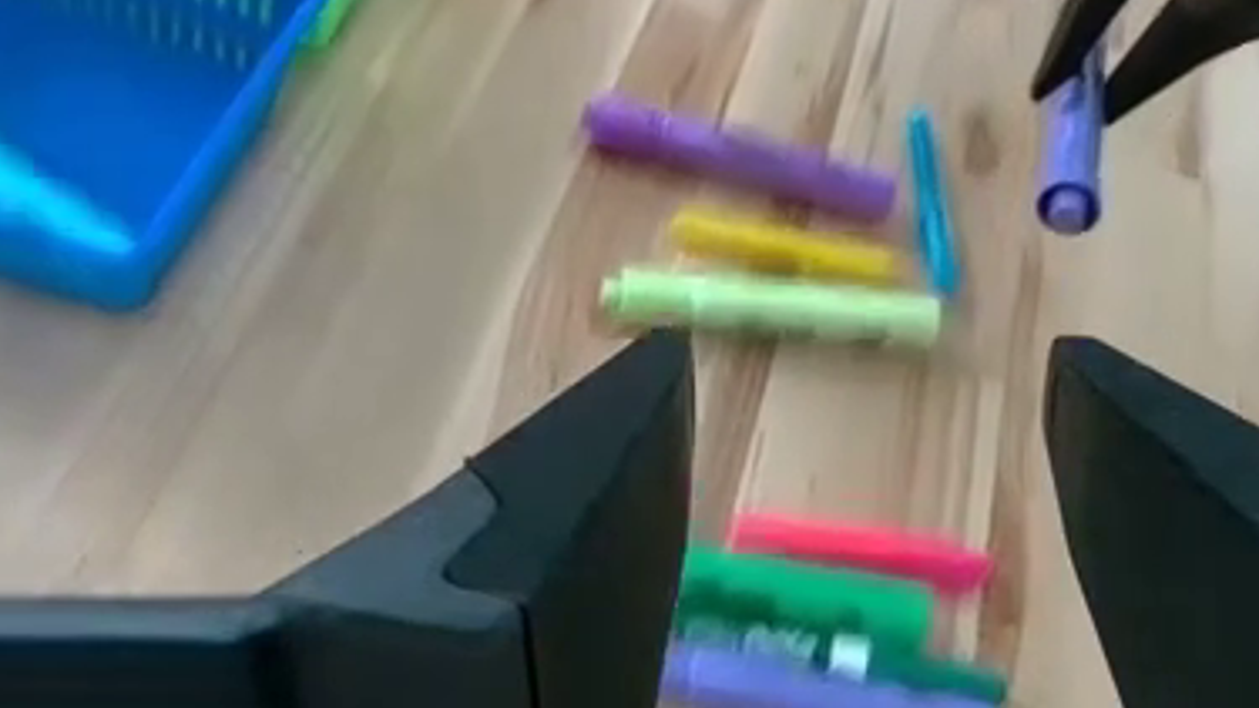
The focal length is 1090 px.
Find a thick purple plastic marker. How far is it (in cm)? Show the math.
Location: (743, 159)
Edge pixels: (584, 115), (891, 201)
Size in pixels = √((891 − 584)² + (201 − 115)²) = 319 px
True size ≈ 12.0 cm
Distance from the camera = focal length × true size / size in pixels = 1090 × 12.0 / 319 = 41.0 cm
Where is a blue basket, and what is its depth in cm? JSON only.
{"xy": [41, 1], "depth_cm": 34.8}
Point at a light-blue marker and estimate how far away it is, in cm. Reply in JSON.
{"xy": [938, 243], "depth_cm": 42.6}
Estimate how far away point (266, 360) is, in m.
0.319
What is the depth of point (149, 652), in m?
0.034
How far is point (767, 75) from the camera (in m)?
0.453
